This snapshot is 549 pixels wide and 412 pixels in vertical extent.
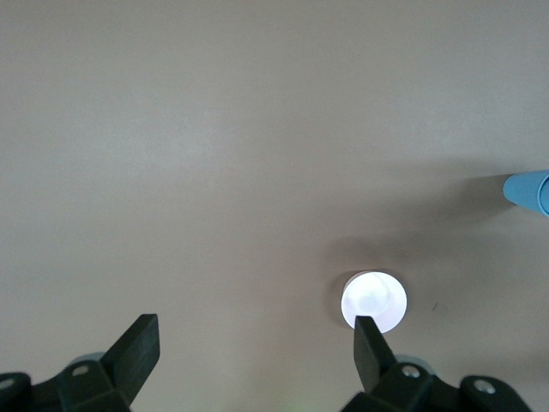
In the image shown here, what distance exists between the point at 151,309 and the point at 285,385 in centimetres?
30.9

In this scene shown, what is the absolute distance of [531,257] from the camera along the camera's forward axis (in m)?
0.63

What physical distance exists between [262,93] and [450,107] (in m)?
0.34

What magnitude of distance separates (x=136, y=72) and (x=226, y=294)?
1.449 ft

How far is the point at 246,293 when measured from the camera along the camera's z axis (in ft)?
2.12

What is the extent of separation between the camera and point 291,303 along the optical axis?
0.65 meters

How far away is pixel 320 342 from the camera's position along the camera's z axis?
25.86 inches

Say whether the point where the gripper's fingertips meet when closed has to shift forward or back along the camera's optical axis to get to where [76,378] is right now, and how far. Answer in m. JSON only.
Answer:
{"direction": "back", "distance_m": 0.063}

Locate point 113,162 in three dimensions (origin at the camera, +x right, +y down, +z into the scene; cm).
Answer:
(-30.3, -8.7, 61.4)

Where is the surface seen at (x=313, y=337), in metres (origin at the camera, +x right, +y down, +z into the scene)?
(0.072, 0.253, 0.656)

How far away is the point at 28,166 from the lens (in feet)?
2.02

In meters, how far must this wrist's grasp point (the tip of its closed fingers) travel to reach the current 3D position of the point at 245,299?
0.50

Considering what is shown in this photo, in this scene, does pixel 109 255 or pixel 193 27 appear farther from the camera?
pixel 109 255

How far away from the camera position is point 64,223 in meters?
0.63

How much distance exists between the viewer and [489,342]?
65.4cm

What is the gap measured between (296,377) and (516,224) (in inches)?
20.42

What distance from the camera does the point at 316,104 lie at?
59.6cm

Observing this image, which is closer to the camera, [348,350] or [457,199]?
[457,199]

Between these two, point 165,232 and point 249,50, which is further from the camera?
point 165,232

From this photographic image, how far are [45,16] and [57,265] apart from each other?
1.484 ft

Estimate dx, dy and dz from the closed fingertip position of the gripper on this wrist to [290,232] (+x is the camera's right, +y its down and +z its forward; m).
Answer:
(0.035, -0.020, 0.464)

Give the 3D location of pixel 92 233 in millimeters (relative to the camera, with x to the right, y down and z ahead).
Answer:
(-354, 45, 632)

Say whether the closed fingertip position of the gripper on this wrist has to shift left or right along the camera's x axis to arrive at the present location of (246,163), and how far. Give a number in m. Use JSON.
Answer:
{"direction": "left", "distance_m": 0.046}

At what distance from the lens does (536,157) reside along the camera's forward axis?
23.80 inches

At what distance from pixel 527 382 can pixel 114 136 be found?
93.6 cm
